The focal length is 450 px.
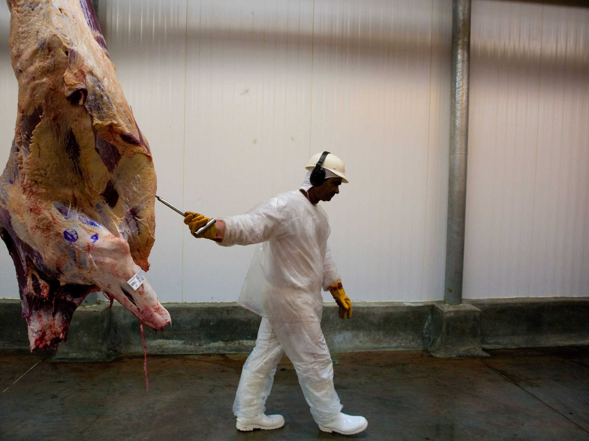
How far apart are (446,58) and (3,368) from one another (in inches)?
184

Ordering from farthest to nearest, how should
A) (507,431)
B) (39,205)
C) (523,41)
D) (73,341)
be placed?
(523,41) → (73,341) → (507,431) → (39,205)

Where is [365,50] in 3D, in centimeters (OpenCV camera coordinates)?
(66, -158, 421)

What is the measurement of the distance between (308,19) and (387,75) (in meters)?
0.90

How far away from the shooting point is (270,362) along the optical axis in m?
2.69

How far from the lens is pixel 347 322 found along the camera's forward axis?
421 centimetres

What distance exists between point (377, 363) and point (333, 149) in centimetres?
195

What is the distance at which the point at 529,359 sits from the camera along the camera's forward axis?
4156 mm

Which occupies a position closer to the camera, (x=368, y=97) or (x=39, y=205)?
(x=39, y=205)

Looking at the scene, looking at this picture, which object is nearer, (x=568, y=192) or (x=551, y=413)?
(x=551, y=413)

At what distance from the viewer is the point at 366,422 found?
274cm

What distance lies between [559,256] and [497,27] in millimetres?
2389

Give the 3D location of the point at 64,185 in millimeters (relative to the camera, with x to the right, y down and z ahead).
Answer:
(-795, -119, 1555)

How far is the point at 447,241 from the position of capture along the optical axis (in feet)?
14.2

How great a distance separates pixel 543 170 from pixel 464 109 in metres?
1.15

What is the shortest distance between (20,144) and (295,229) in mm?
1388

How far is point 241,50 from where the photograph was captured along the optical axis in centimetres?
401

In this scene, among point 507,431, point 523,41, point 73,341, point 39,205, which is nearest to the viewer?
point 39,205

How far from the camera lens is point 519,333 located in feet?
14.9

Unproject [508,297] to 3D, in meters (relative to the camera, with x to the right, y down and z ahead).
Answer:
(2.16, 0.78, 4.61)

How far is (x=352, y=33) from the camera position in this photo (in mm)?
4175

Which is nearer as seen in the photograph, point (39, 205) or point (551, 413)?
point (39, 205)

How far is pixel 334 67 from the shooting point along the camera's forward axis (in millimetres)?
4169
